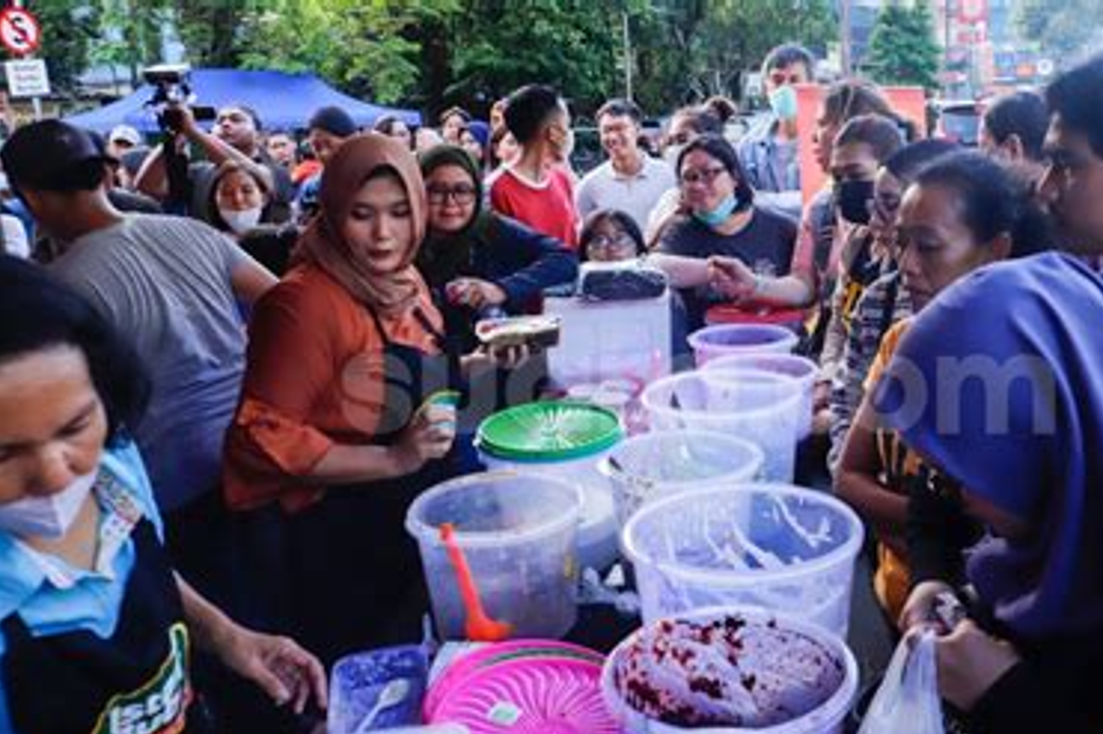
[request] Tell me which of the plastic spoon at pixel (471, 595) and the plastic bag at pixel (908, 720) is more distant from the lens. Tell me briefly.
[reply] the plastic spoon
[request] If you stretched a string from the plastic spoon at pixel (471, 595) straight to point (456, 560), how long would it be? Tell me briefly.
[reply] They're about 0.2 feet apart.
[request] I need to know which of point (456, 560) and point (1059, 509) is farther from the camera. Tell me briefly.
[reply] Point (456, 560) lies farther out.
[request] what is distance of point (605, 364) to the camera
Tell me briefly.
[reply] Somewhere near 8.2 feet.
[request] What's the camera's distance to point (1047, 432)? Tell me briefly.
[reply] 4.4 feet or so.
